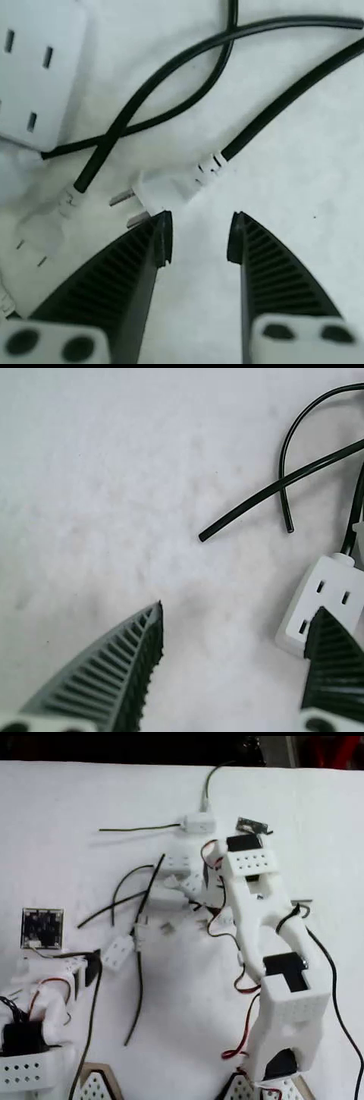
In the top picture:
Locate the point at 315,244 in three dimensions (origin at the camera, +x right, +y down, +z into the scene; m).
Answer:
(0.064, 0.030, 0.165)

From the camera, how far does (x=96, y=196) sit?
15.9cm

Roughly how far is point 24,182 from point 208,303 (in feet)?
0.381

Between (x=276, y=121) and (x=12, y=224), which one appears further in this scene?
(x=12, y=224)

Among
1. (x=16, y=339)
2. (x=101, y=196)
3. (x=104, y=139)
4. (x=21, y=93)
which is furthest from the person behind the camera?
(x=101, y=196)

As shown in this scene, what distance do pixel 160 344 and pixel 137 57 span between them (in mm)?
166

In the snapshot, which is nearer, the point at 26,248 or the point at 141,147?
the point at 141,147

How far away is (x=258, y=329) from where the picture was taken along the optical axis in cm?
7.5

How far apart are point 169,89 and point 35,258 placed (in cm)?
11.3

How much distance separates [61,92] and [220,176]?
0.072 meters

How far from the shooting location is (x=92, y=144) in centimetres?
13.8

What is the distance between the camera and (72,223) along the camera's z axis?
16.0 centimetres

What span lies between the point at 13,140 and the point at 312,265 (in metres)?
0.145

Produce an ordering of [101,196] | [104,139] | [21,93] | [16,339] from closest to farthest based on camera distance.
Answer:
[16,339]
[21,93]
[104,139]
[101,196]

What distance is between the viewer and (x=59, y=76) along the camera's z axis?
0.367 feet

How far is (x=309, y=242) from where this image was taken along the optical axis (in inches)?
6.49

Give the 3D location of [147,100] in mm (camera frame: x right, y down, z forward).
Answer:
(-14, -32, 135)

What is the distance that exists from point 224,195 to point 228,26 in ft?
0.230

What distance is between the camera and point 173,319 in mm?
198

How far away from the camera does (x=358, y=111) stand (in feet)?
0.436

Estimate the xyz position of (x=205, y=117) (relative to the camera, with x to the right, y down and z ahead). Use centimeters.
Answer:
(0.9, -2.6, 13.8)

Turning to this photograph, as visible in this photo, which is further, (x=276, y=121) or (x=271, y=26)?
(x=276, y=121)

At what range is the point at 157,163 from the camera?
5.88 inches
